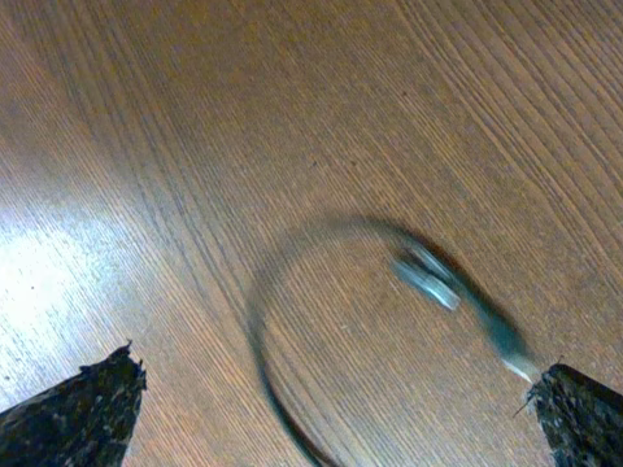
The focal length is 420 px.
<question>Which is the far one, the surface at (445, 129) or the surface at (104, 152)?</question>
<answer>That's the surface at (104, 152).</answer>
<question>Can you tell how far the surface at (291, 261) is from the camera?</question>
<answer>22.3 cm, roughly.</answer>
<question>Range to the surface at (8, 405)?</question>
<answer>Looks like 27.2 cm.</answer>
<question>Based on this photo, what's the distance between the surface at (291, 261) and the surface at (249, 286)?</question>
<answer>My estimate is 2.7 cm.</answer>
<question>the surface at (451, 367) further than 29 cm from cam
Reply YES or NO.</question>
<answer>NO</answer>
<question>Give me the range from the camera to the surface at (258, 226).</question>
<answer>I'd estimate 22.7 cm.</answer>
